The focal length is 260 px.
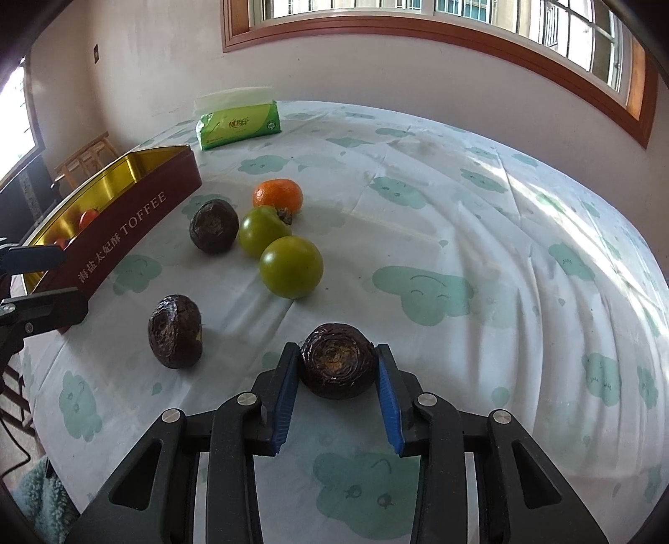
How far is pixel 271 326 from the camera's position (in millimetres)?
142

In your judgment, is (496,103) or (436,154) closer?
(436,154)

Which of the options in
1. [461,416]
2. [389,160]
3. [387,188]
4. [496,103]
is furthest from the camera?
[496,103]

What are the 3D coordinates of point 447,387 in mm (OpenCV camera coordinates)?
(58, 54, 118)

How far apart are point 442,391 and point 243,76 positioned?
115.5 centimetres

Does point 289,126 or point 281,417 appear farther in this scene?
point 289,126

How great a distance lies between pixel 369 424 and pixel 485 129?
78.7 centimetres

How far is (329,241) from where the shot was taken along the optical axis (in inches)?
7.39

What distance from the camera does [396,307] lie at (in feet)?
0.495

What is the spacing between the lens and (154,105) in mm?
1002

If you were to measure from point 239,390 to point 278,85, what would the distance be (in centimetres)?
99.7

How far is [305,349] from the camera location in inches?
4.38

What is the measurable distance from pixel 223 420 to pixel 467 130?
32.32 inches

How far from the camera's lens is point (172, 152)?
0.783 ft

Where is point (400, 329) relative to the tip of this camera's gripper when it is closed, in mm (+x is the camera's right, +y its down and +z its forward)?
(36, -10, 12)

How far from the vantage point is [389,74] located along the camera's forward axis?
560 mm

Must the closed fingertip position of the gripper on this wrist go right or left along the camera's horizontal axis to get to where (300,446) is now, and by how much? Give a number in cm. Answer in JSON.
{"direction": "left", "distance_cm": 1.7}

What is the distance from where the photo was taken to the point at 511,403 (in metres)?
0.106

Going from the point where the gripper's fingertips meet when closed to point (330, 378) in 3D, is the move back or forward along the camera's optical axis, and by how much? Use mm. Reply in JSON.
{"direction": "back", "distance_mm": 26}

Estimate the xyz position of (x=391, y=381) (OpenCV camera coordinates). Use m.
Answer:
(0.021, 0.037, 0.090)

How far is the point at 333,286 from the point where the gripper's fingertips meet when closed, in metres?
0.048

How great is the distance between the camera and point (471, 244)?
0.615ft

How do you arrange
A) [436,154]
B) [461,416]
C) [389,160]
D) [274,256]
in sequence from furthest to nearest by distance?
1. [436,154]
2. [389,160]
3. [274,256]
4. [461,416]

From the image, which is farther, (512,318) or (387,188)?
(387,188)

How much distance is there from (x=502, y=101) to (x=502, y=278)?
2.185ft

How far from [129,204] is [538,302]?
35.4 cm

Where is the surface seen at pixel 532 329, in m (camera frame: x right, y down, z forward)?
(0.133, 0.031, 0.135)
